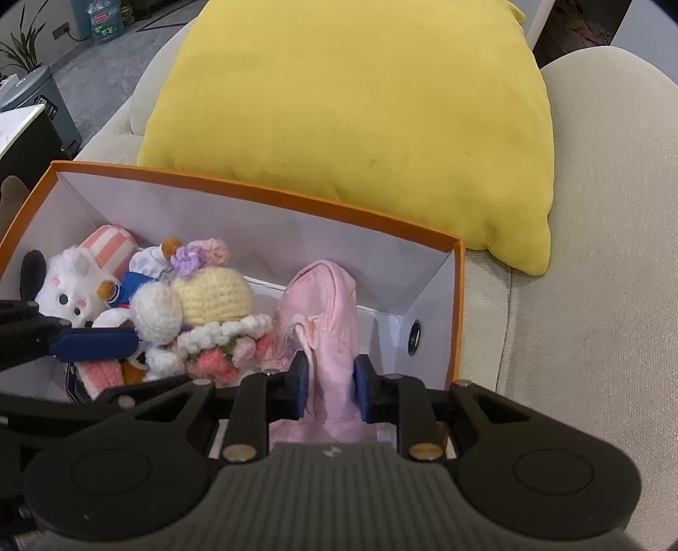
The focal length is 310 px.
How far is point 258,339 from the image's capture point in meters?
0.175

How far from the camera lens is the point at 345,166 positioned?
0.213 meters

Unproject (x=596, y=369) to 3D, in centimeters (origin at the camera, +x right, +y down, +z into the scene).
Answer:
(18.5, 5.8, 17.1)

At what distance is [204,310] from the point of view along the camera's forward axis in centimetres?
15.7

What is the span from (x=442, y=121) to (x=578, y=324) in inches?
7.44

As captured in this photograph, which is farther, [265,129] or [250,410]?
[265,129]

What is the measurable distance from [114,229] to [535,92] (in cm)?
36.3

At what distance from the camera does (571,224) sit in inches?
9.11

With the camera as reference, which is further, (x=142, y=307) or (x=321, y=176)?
(x=321, y=176)

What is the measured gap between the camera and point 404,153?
208 millimetres

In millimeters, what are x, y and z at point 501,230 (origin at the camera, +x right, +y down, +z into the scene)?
(130, -48, 230)

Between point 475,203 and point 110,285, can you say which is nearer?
point 110,285

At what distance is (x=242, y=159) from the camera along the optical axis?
0.712 feet

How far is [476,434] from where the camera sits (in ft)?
0.204

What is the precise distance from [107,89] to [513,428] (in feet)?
5.468

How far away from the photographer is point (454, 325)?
128 millimetres

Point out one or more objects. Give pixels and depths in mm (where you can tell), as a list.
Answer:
- white plush dog (71, 292): 158 mm
- plant (20, 51)
- pink cloth pouch (326, 304)
- yellow cushion (360, 106): 200 mm
- grey bin (37, 98)
- beige sofa (593, 275): 197 mm

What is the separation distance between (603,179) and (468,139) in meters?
0.142
